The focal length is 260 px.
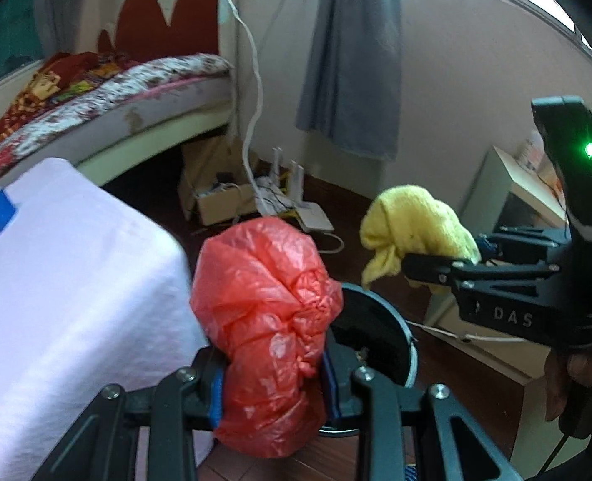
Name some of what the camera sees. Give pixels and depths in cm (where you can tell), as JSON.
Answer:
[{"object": "round black trash bin", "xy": [382, 332], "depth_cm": 38.8}, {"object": "pink cloth", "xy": [53, 303]}, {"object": "dark wooden floor", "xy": [441, 378]}, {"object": "crumpled red plastic bag", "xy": [267, 311], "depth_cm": 8.5}]

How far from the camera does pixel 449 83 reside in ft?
1.75

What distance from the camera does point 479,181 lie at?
2.020 ft

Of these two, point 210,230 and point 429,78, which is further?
point 210,230

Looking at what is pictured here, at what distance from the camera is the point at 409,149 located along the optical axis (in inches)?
28.53

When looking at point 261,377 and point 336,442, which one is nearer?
point 261,377

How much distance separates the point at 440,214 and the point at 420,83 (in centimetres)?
69.1

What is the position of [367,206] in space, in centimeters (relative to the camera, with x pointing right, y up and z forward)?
(26.7, 12.8, 91.2)

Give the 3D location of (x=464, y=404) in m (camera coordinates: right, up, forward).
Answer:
(0.456, -0.409, 0.450)

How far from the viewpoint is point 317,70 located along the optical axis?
569mm

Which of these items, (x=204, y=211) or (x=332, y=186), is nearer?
(x=204, y=211)

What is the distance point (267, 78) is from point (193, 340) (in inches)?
36.61

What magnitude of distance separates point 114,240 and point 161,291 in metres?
0.06

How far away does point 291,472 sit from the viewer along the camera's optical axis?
350 millimetres

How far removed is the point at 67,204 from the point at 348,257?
736mm

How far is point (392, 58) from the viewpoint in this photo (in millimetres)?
456

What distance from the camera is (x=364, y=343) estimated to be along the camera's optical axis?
426mm

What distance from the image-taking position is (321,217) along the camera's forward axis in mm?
878
